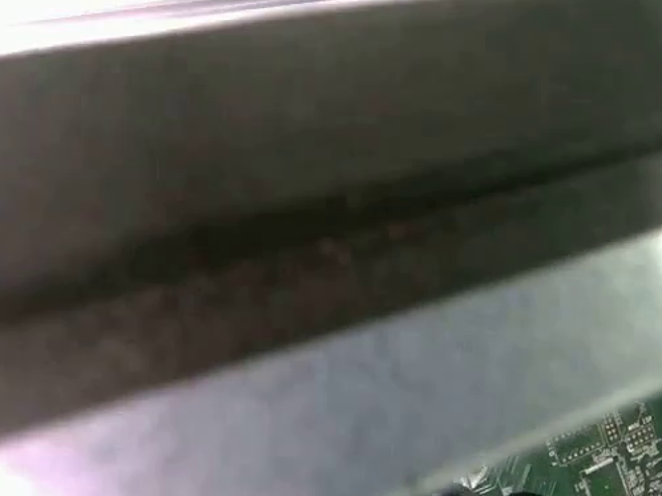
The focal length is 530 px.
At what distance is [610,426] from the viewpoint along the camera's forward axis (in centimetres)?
18.4

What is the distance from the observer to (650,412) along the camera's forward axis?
0.621 feet

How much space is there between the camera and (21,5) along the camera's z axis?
187 mm

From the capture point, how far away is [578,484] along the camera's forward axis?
0.178 meters

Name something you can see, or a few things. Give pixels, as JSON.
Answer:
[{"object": "grey metal case wall", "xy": [331, 189]}]
